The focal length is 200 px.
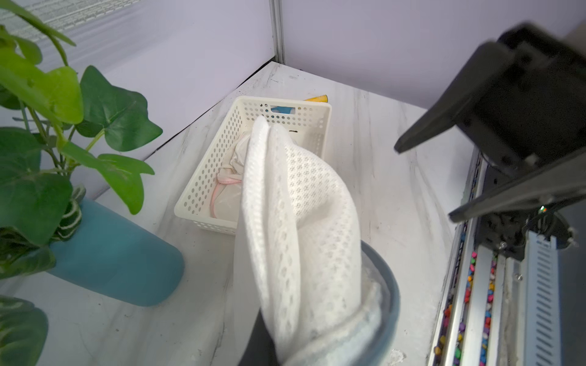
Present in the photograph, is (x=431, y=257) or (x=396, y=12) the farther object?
(x=396, y=12)

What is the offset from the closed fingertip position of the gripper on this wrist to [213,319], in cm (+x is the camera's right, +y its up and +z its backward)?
(-12.4, -16.8, -24.8)

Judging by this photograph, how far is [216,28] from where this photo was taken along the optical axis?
1.889 feet

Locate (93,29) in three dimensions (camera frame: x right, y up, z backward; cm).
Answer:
(-36.0, 26.2, -38.0)

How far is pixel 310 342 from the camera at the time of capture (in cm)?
6.2

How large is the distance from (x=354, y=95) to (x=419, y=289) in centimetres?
53.3

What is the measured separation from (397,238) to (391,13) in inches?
22.07

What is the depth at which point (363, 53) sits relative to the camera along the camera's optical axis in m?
0.666

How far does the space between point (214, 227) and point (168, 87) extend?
0.374 m

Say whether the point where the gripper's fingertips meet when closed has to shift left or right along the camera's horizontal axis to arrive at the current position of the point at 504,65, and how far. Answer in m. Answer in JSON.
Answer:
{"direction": "right", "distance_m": 0.133}

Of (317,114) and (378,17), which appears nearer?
(317,114)

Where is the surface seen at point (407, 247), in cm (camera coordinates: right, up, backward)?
(22.8, -12.1, -39.2)

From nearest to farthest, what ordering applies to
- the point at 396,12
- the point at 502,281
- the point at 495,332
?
the point at 495,332
the point at 502,281
the point at 396,12

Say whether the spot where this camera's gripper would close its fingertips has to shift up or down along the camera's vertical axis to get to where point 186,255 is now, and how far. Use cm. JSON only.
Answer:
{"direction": "down", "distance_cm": 8.8}

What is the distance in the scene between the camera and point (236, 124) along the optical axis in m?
0.555

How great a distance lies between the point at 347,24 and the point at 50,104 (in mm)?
728

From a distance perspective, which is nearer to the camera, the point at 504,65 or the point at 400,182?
the point at 504,65

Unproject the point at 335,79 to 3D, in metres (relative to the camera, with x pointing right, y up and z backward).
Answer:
(0.181, 0.357, -0.781)

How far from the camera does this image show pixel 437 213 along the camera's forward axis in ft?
1.402

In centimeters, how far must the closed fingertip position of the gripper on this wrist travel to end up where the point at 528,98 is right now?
19.1

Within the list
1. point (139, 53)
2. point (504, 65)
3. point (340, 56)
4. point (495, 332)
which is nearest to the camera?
point (504, 65)

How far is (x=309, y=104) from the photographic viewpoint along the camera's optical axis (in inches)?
20.40

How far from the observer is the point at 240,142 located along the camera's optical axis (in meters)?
0.521

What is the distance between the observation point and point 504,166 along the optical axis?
0.522 feet

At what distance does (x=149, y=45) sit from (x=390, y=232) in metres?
0.643

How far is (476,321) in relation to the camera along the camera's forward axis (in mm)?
326

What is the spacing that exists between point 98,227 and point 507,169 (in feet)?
1.295
